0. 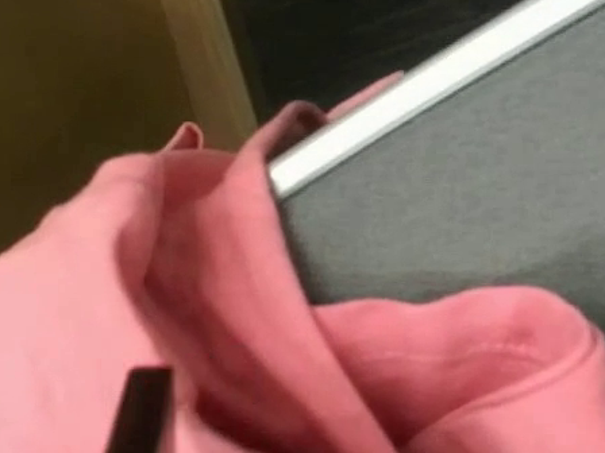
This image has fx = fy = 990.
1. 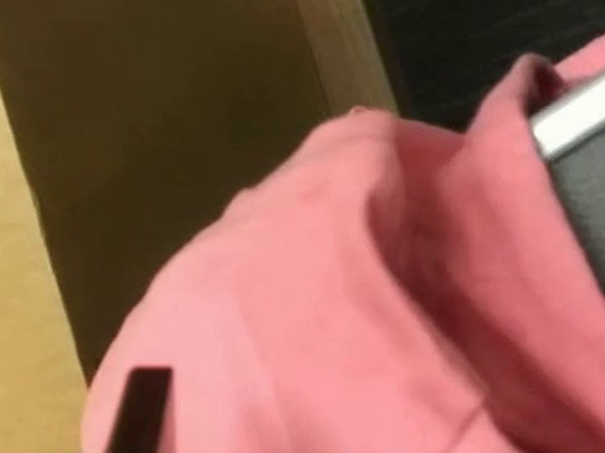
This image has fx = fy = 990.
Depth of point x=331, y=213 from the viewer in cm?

About 15.0 centimeters

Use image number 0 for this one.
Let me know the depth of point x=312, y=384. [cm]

About 19.4 centimeters

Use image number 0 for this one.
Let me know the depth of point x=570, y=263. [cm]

About 18.9 centimeters

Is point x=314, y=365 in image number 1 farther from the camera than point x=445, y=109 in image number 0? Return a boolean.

False

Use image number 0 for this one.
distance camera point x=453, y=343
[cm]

About 19.4 centimeters

